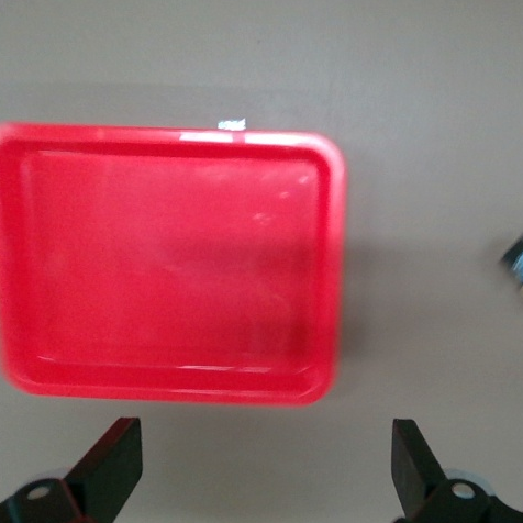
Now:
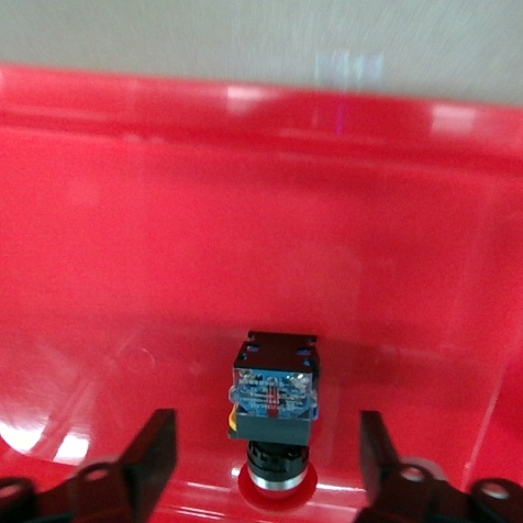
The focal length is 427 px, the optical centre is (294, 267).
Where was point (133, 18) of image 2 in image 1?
[144, 100]
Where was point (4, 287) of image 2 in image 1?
[70, 224]
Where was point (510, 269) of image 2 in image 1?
[304, 194]
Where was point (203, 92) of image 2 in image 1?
[172, 127]
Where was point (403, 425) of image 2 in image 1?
[273, 285]
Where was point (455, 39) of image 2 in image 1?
[265, 105]
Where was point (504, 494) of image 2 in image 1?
on the gripper
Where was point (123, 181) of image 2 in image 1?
[136, 166]
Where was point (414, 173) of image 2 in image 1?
[258, 155]
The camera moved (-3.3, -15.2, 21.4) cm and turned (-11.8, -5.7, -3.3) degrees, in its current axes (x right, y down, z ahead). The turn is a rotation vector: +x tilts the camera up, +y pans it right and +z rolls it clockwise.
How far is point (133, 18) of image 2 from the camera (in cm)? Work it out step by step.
Match in image 1: (144, 100)
Lens distortion: small
Corrected for the turn = (144, 100) rotated by (11.8, 5.7, 3.3) degrees = (190, -13)
Parallax in x = 190 - 133 = 57 px
Pixels from centre = 190 - 294 = -104 px
Depth = (focal length * move right - pixels from centre * move ahead) / parallax = (427 * (-3.3) - (-104) * 21.4) / 57 = (-1409.1 - (-2225.6)) / 57 = 816.5 / 57 = 14.3 cm
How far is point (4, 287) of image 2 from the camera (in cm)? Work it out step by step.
Match in image 1: (70, 224)
Lens distortion: small
Corrected for the turn = (70, 224) rotated by (11.8, 5.7, 3.3) degrees = (118, 124)
Parallax in y = 124 - 287 = -163 px
Pixels from centre = 124 - 267 = -143 px
Depth = (focal length * move down - pixels from centre * move ahead) / parallax = (427 * (-15.2) - (-143) * 21.4) / (-163) = (-6490.4 - (-3060.2)) / (-163) = -3430.2 / (-163) = 21.0 cm
